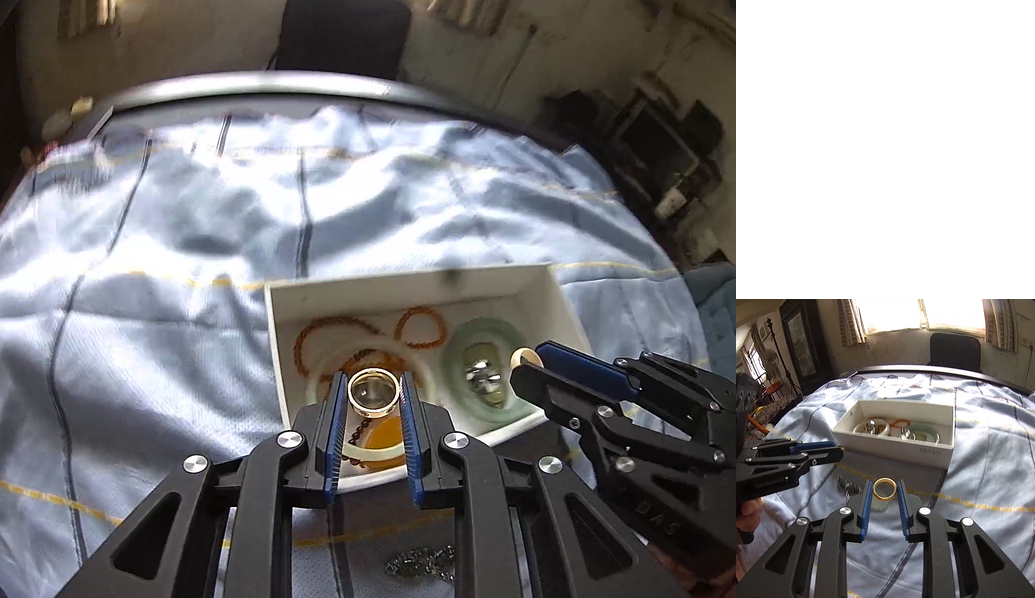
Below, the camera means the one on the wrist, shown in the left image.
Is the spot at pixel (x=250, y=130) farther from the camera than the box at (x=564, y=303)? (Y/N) Y.
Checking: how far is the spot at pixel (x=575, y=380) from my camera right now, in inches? 5.1
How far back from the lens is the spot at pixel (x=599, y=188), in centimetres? 41.9
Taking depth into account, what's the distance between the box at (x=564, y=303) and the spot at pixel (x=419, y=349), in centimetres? 10.5
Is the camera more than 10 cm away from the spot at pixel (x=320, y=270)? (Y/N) Y.
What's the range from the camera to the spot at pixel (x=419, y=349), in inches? 7.3
